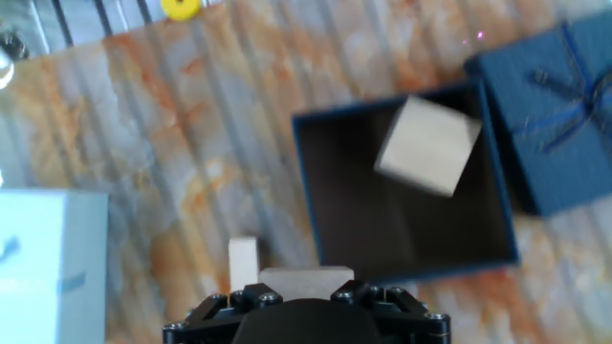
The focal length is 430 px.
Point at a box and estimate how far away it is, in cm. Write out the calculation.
Pixel: (545, 73)
Opposite edges: (537, 36), (596, 198)
Apparent size = √((596 - 537)² + (198 - 36)²) = 172 px
Physical size ≈ 14.2 cm
Depth = focal length × physical size / apparent size = 430 × 14.2 / 172 = 35.5 cm
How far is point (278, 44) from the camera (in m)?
0.404
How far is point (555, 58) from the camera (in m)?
0.358
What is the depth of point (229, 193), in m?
0.405
